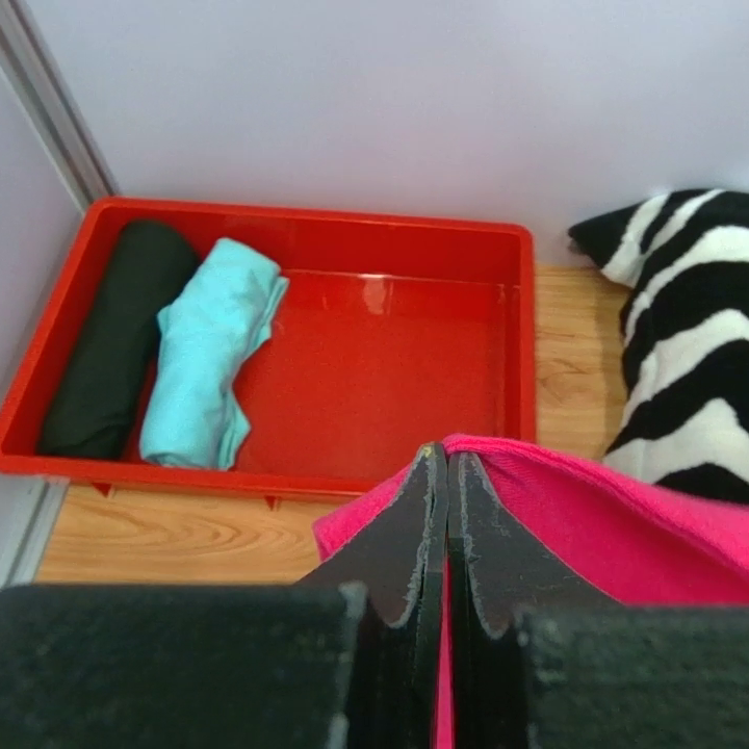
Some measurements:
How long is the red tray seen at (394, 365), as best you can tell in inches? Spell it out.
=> seventeen inches
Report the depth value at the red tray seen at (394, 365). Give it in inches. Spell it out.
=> twenty-six inches
